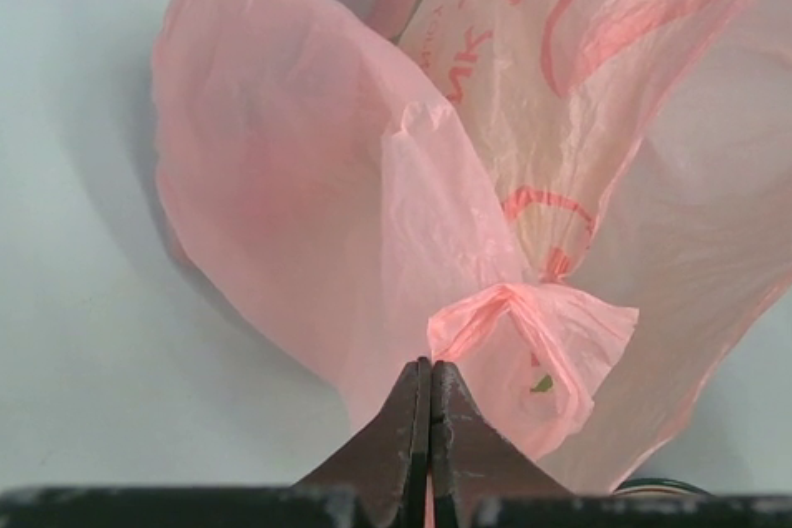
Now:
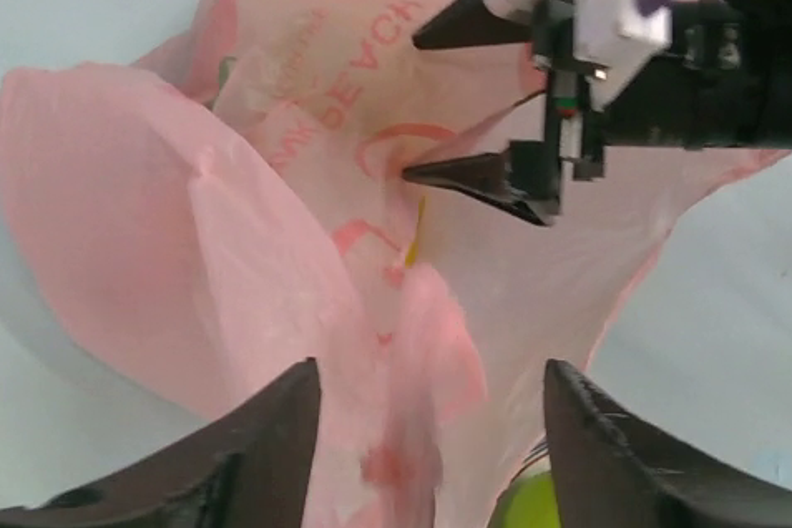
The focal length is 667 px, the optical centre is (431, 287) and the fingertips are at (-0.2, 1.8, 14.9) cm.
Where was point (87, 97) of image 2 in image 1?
[291, 2]
